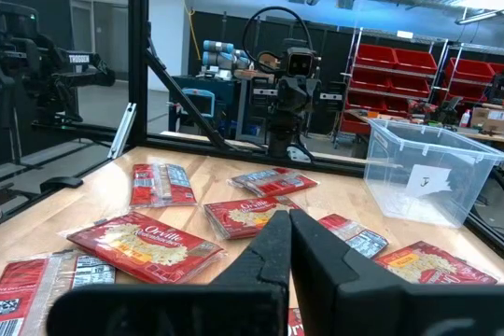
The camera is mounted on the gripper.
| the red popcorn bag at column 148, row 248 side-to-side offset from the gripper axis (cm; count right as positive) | -13.8 |
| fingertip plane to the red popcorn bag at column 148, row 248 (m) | 0.204 |
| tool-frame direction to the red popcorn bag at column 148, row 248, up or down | down |
